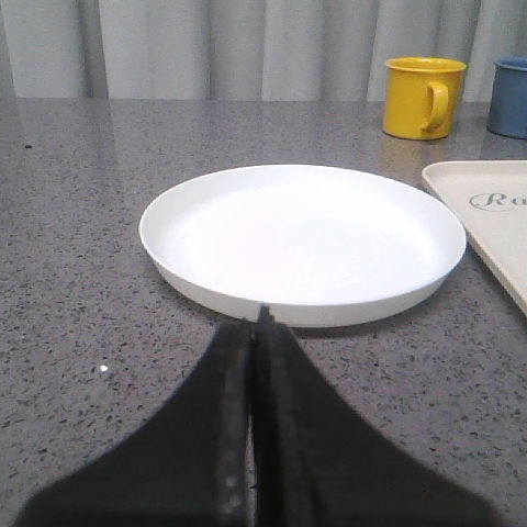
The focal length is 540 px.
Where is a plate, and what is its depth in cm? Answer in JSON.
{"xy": [328, 246], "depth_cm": 32.5}
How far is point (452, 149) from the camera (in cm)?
50.9
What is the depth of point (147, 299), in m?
0.273
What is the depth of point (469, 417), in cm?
20.1
